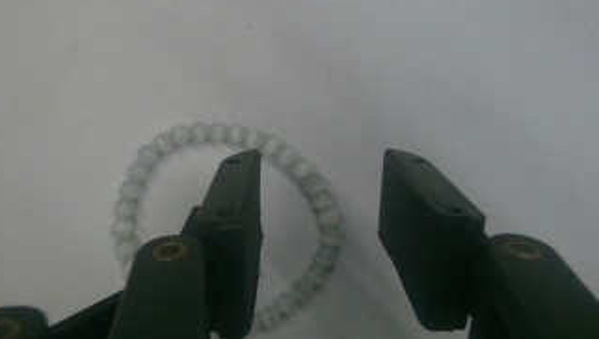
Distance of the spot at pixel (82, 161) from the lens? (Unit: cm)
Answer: 12.2 cm.
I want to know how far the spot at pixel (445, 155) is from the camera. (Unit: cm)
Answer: 13.3 cm.
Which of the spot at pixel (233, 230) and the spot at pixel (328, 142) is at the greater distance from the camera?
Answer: The spot at pixel (328, 142).
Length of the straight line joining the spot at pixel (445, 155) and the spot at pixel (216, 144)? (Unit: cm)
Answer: 7.3 cm.
